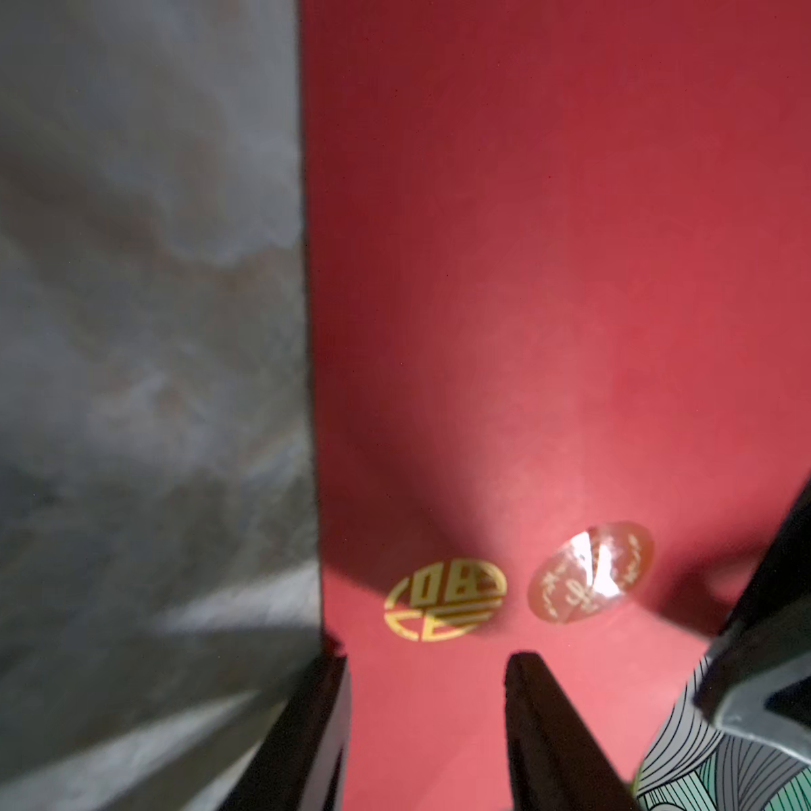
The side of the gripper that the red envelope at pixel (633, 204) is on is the right.
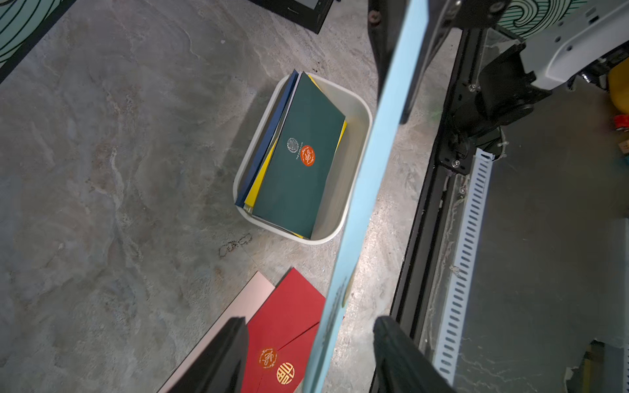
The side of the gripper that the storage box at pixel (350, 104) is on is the right.
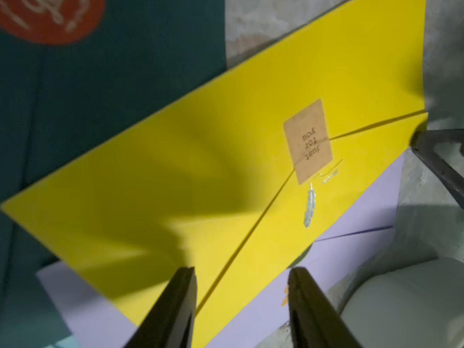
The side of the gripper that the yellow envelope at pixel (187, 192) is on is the left.
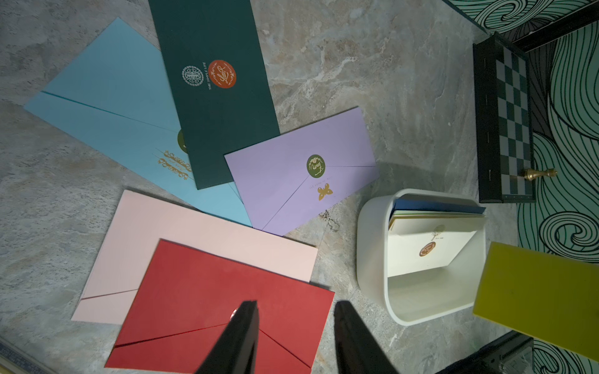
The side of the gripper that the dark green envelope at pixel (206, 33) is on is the left.
